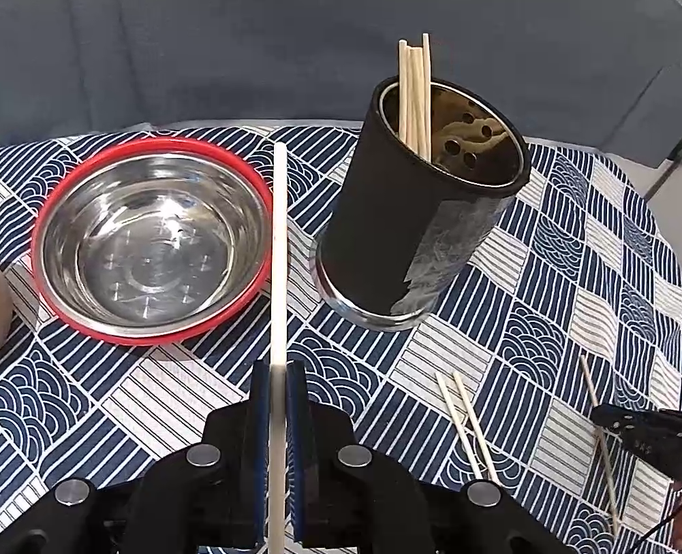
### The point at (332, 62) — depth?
Around 37.8 cm.

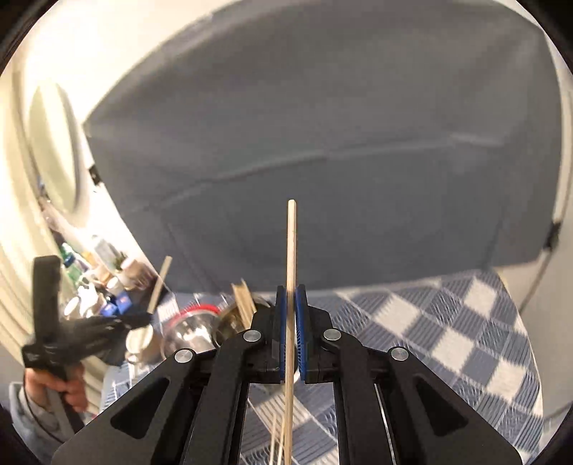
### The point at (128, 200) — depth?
Around 46.1 cm.

